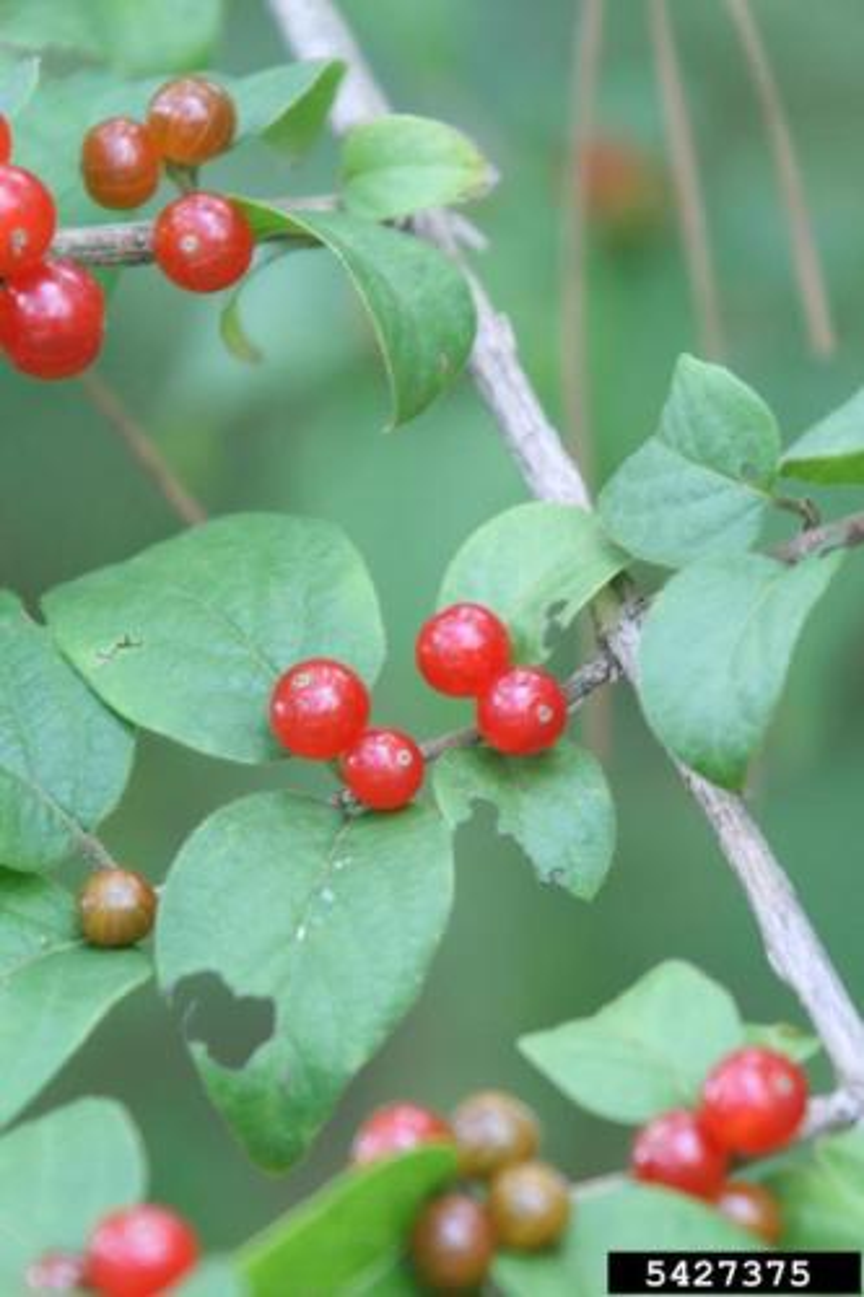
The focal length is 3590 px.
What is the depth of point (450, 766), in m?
0.257
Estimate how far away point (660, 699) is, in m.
0.241
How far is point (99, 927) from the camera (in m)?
0.251
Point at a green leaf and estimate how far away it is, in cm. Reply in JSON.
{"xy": [304, 948], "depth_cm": 24.1}
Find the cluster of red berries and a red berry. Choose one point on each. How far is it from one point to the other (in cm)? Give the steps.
Cluster of red berries: at (444, 665), depth ~ 25.8 cm
Red berry: at (753, 1101), depth ~ 22.1 cm
Difference across the image ~ 3.3 cm
Depth difference = 25.8 - 22.1 = 3.7 cm
Distance = sqrt(difference across the image**2 + depth difference**2) = sqrt(3.3**2 + 3.7**2) = 5.0 cm
